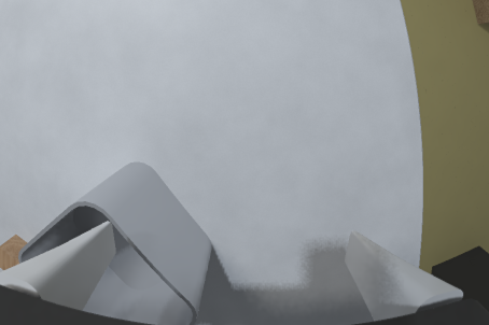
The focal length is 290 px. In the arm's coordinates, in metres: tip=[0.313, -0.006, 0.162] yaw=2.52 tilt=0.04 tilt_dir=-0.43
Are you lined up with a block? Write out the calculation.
Block: pixel (10, 252)
Where the gripper would land: (237, 182)
Error right in the image: about -0.211 m
Error up in the image: about -0.085 m
Image right, in the arm's axes = (cos(yaw), sin(yaw)) = (cos(2.52), sin(2.52)) = (-0.813, 0.582)
Image up, in the arm's axes = (-sin(yaw), cos(yaw)) = (-0.582, -0.813)
Move = error right * image right + error up * image up = -0.211 * (-0.813, 0.582) + (-0.085) * (-0.582, -0.813) = (0.221, -0.054) m
New position = tip + move = (0.313, -0.006) + (0.221, -0.054) = (0.534, -0.060) m
Distance to move = sqrt(0.221^2 + (-0.054)^2) = 0.228 m
Lined up (within 0.02 m)? 0.228 >= 0.02, so no
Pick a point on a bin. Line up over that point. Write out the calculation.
Bin: pixel (151, 236)
Where the gripper would land: (237, 182)
Error right in the image: about -0.045 m
Error up in the image: about -0.015 m
Image right, in the arm's axes = (cos(yaw), sin(yaw)) = (cos(2.52), sin(2.52)) = (-0.813, 0.582)
Image up, in the arm's axes = (-sin(yaw), cos(yaw)) = (-0.582, -0.813)
Move = error right * image right + error up * image up = -0.045 * (-0.813, 0.582) + (-0.015) * (-0.582, -0.813) = (0.045, -0.014) m
New position = tip + move = (0.313, -0.006) + (0.045, -0.014) = (0.358, -0.020) m
Distance to move = sqrt(0.045^2 + (-0.014)^2) = 0.047 m
Lined up before the move (within 0.02 m)? 0.047 >= 0.02, so no
